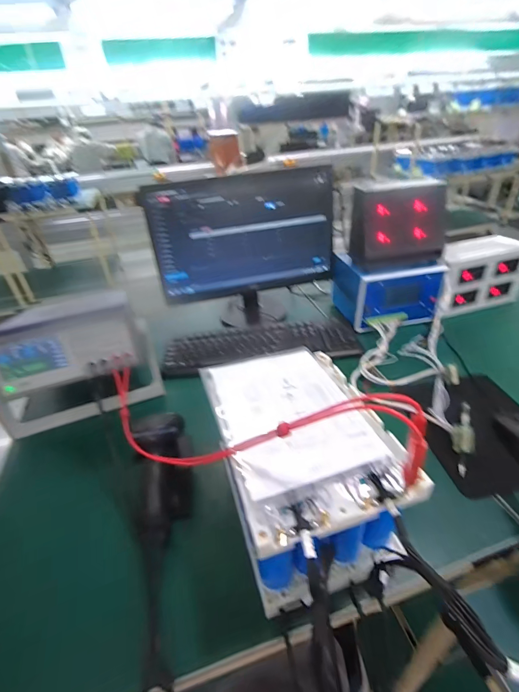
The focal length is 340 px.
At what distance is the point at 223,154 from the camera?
249.0 cm

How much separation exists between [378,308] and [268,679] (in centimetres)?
67.2

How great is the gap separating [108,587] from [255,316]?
26.38 inches

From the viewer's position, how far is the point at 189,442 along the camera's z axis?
0.58 metres

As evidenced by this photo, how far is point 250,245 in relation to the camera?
2.656 ft

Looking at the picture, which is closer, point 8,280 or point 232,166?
point 8,280

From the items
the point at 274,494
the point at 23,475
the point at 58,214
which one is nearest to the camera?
the point at 274,494

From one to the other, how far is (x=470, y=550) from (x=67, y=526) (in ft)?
2.07

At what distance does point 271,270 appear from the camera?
2.762ft

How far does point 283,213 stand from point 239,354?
34.9cm

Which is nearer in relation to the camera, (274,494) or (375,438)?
(274,494)

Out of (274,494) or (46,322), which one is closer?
(274,494)

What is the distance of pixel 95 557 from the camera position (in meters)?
0.64

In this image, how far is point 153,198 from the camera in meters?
0.72

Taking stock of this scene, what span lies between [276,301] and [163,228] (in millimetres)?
394

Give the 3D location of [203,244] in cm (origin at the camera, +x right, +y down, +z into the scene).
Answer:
(-12.9, -23.5, 79.0)

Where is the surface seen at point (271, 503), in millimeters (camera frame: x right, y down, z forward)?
(11, 149, 322)

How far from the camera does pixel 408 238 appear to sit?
2.447 feet

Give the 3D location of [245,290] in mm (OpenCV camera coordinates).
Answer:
(-37, -145, 886)

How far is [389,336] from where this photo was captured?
782 mm

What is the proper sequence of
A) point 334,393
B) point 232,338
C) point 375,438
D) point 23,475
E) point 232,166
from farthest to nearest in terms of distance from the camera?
1. point 232,166
2. point 232,338
3. point 23,475
4. point 334,393
5. point 375,438

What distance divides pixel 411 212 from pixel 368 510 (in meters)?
0.64

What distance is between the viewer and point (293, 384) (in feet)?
1.47
